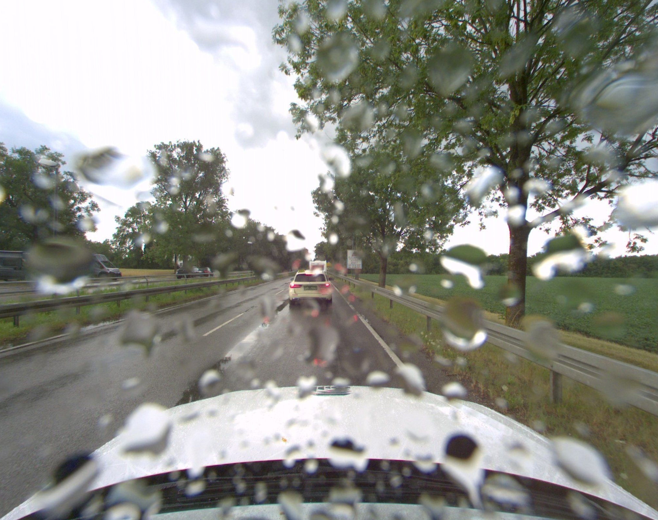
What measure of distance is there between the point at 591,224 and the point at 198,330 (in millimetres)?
13978

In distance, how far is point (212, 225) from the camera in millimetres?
65648

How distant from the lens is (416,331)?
281 inches

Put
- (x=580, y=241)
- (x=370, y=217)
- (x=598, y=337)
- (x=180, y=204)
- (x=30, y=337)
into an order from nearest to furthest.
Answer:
(x=30, y=337) → (x=580, y=241) → (x=598, y=337) → (x=370, y=217) → (x=180, y=204)

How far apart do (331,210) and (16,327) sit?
21.7m

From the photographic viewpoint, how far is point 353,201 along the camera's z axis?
24.5m

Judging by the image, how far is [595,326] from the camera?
1444 cm

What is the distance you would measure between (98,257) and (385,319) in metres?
34.2

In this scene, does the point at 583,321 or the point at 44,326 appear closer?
the point at 44,326

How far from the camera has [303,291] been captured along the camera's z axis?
491 inches

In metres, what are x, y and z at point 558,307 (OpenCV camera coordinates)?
(14.34, 2.99, 20.18)

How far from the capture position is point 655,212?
9439 mm

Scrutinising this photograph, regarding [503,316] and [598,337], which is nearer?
[503,316]

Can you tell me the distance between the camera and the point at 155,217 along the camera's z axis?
153 ft

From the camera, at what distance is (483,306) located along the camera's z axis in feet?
74.8

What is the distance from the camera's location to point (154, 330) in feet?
26.2

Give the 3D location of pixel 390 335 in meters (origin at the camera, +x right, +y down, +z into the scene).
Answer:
(1.37, 1.70, 7.21)

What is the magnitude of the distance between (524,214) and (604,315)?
12.6 metres

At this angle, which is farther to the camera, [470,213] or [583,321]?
[583,321]

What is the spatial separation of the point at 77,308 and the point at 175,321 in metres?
3.92

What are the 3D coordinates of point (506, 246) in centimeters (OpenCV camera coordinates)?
(533, -38, 969)

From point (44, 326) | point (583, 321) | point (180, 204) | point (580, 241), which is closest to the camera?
point (44, 326)

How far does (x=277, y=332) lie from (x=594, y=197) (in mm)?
10481
